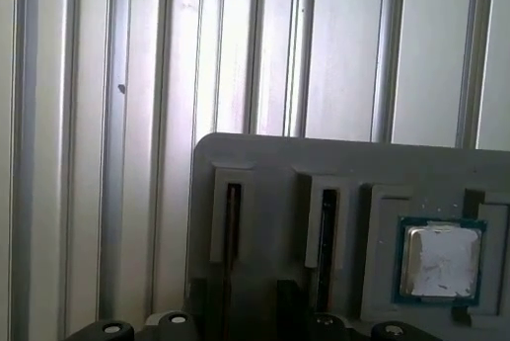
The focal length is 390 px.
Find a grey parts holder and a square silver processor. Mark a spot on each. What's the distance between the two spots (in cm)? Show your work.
Grey parts holder: pixel (305, 211), depth ~ 15.7 cm
Square silver processor: pixel (441, 252), depth ~ 15.8 cm
Offset across the image ~ 5.9 cm
Depth offset = 15.8 - 15.7 = 0.1 cm
Distance = sqrt(offset across the image**2 + depth offset**2) = sqrt(5.9**2 + 0.1**2) = 5.9 cm
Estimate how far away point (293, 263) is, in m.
0.165
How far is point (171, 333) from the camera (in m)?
0.106
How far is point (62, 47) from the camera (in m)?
0.168
